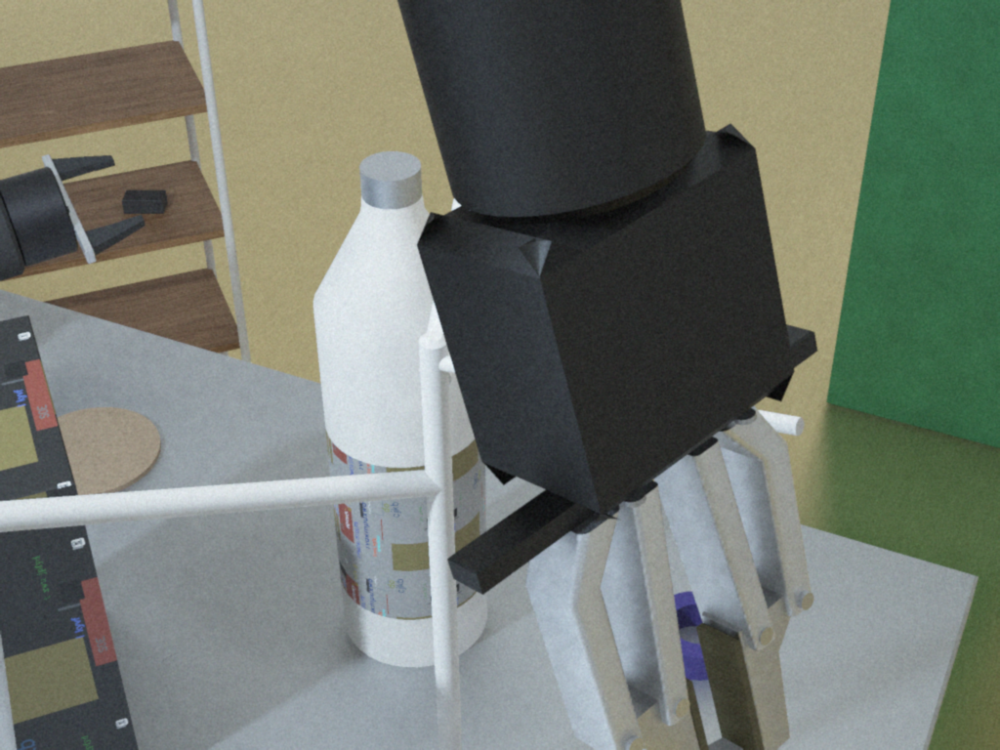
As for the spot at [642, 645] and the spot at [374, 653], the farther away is the spot at [374, 653].
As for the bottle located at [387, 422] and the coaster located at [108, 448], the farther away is the coaster.
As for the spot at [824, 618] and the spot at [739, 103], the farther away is the spot at [739, 103].
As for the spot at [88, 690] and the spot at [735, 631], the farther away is the spot at [88, 690].
